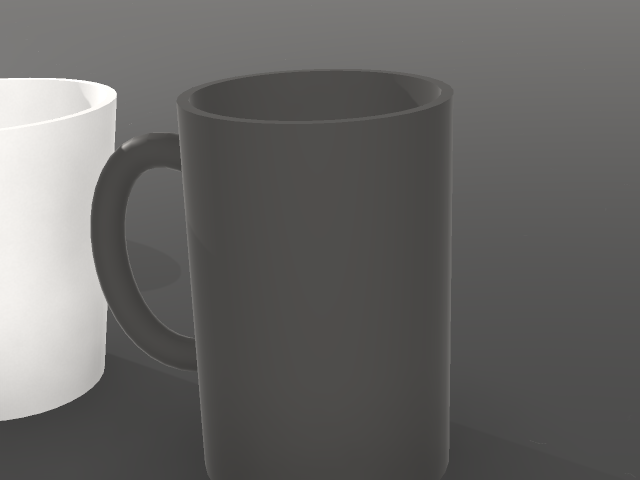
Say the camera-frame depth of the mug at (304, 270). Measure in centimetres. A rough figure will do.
24 centimetres
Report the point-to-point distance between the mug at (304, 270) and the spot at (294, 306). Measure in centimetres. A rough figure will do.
1 centimetre
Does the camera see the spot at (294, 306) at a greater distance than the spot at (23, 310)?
No
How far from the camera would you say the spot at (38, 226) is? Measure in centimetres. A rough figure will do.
29 centimetres
